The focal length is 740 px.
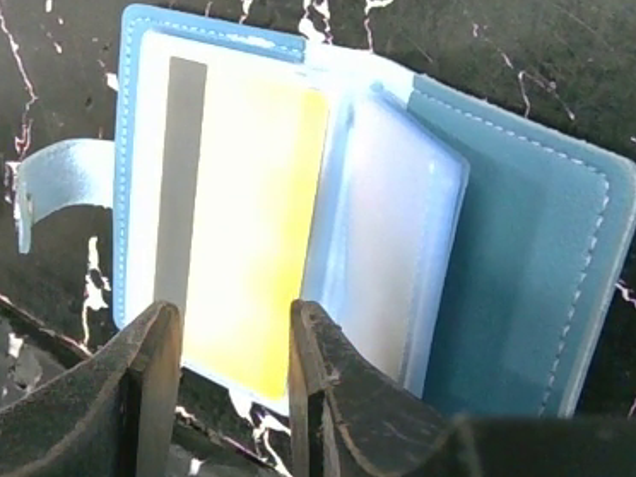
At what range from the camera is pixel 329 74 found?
175mm

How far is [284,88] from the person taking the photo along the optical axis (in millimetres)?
178

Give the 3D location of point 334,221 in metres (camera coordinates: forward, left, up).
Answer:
(0.181, -0.004, 0.004)

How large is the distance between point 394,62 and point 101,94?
98 millimetres

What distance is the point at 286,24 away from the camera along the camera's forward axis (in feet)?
0.601

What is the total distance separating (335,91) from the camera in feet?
0.572

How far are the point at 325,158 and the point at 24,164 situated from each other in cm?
11.9

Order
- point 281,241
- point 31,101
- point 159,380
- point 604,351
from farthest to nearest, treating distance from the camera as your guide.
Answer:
point 31,101, point 281,241, point 604,351, point 159,380

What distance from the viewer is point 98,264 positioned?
242 mm

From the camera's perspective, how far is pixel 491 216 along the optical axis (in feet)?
0.540

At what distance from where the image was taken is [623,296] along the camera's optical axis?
6.24 inches

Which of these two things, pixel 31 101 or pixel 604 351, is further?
pixel 31 101

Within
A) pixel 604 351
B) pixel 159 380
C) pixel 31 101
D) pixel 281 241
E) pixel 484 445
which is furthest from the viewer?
pixel 31 101

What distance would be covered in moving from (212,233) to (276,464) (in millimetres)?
74

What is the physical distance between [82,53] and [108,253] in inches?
2.51

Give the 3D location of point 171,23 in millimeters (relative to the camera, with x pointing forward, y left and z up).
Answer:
(195, 39, 58)

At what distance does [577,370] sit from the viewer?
0.165m

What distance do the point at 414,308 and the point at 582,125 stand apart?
0.052 metres

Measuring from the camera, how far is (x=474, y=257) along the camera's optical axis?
0.558ft

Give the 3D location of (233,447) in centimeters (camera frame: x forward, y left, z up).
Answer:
(23.5, 2.7, -6.6)

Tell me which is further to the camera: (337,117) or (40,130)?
(40,130)

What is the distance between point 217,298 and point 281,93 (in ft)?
0.202
